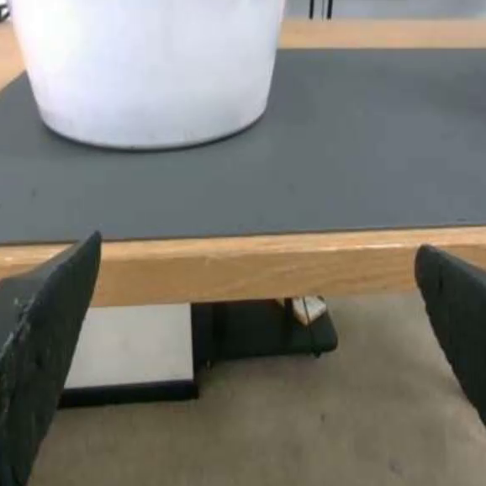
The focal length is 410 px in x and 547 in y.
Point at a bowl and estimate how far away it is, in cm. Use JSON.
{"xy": [145, 46], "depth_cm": 25.2}
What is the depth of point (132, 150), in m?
0.296
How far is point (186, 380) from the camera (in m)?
1.151
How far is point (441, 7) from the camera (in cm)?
297.1
